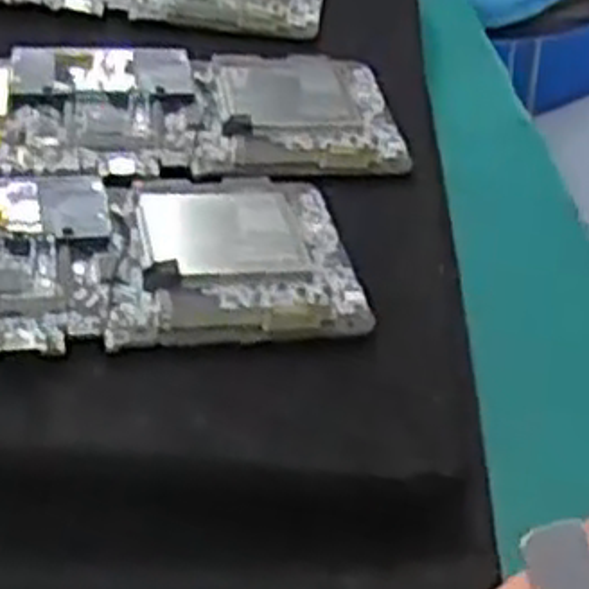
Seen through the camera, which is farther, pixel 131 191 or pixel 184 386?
pixel 131 191

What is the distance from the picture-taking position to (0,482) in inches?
10.50

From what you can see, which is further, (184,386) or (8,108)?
(8,108)

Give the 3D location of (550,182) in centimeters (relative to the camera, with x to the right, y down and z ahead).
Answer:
(8.5, -3.7, 41.9)

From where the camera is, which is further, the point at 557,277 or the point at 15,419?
the point at 557,277

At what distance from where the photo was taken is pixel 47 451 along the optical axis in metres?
0.268

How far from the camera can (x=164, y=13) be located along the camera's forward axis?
435mm

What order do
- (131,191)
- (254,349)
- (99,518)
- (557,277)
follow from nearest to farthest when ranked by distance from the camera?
1. (99,518)
2. (254,349)
3. (131,191)
4. (557,277)

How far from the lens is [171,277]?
0.308 metres

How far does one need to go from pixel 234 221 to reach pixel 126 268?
3.6 cm

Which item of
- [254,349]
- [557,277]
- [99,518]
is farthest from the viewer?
[557,277]

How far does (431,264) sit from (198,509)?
0.345 feet

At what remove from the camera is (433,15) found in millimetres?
490

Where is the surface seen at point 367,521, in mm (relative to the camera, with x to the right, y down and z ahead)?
(16, 49, 269)

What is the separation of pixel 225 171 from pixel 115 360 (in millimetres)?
87

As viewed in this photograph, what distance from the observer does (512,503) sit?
0.419 meters

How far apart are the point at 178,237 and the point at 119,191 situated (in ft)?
0.091

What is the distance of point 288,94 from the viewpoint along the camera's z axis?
1.285 feet

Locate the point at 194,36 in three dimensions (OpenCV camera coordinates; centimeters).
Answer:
(-3.4, -8.7, 42.2)

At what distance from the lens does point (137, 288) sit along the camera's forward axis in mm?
307

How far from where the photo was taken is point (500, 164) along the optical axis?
1.369 ft

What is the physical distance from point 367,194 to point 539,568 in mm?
183

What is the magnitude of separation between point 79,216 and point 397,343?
0.293 feet
